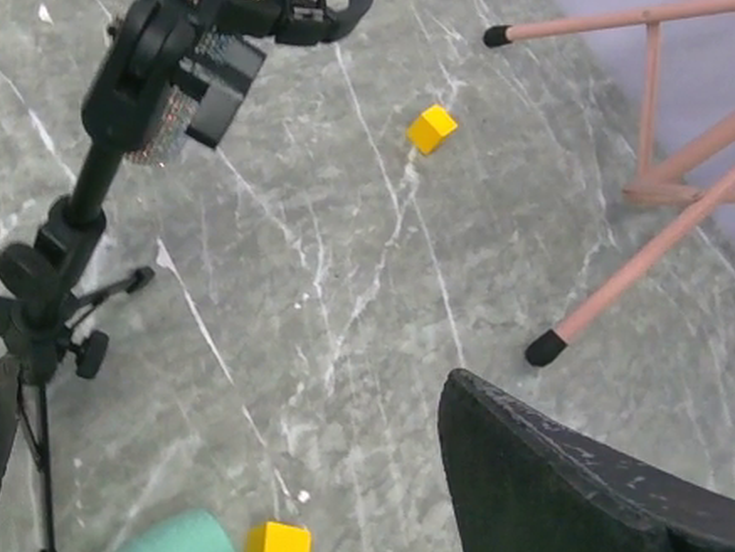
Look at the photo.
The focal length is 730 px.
Find the real distance, not the image one, between the point at (364,84) and the point at (248,320). I need it in cm. Leave out the unit.
26.2
Find the real distance, not the image one, between the point at (280,182) and the point at (695,68). I need it in cm. Leave out the unit.
53.5
Find the real distance, not the image one, between the point at (724,448) and the point at (140,303). I need it in cm. Leave out the unit.
49.1
Compare the depth of the point at (724,448) and the point at (248,320). Which is farther?
point at (724,448)
Tell me the distance between the camera and the point at (280,182). I need it in cm. Leave out the unit.
51.2
